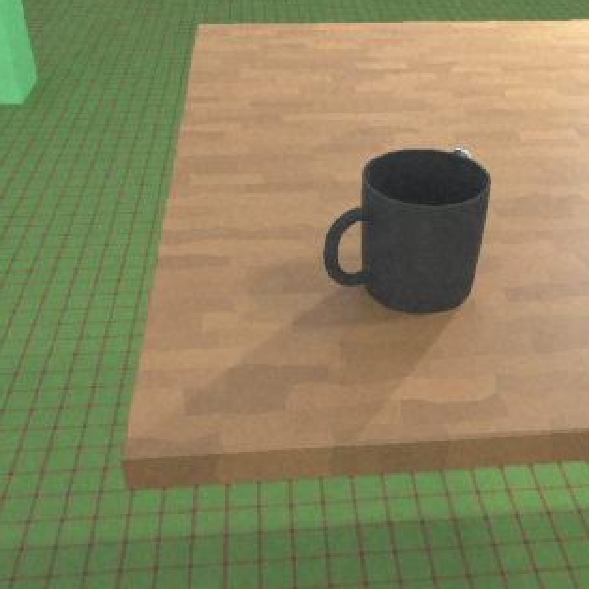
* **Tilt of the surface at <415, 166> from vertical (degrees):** 0°
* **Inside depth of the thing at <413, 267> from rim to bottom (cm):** 8.8 centimeters
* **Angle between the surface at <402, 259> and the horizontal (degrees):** 88°
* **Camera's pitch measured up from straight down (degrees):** 55°
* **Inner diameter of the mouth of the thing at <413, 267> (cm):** 8.7 centimeters
